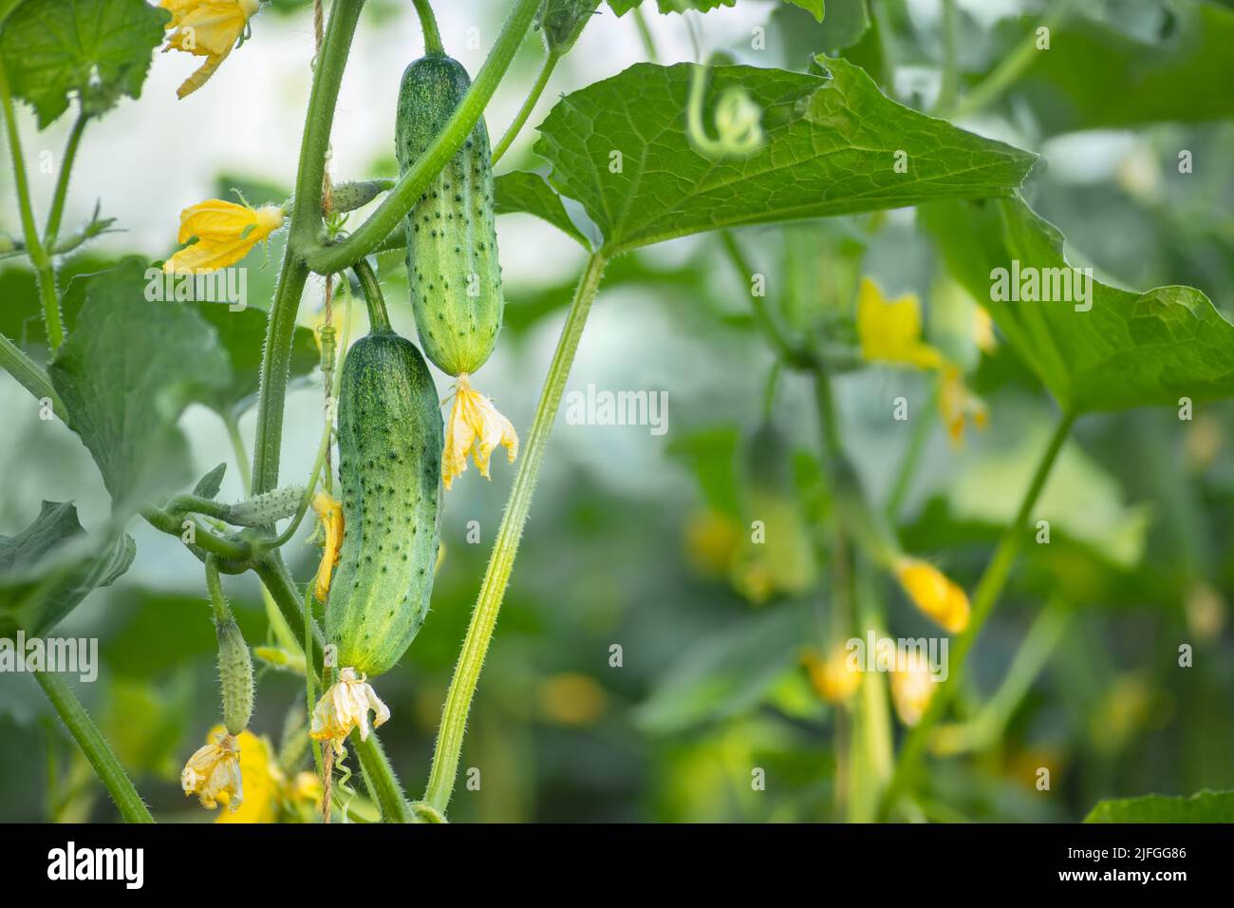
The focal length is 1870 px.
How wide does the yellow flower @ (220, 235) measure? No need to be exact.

Just about 2 centimetres.

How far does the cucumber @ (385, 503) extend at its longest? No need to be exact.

Roughly 10 centimetres.

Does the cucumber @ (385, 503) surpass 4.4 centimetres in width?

no

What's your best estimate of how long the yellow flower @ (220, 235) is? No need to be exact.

I'd say 4 centimetres.

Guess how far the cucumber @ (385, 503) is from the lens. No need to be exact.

Close to 54 centimetres.

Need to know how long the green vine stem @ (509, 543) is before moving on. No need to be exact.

It's about 17 centimetres long.

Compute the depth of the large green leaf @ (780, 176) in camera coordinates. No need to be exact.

Roughly 60 centimetres from the viewpoint.

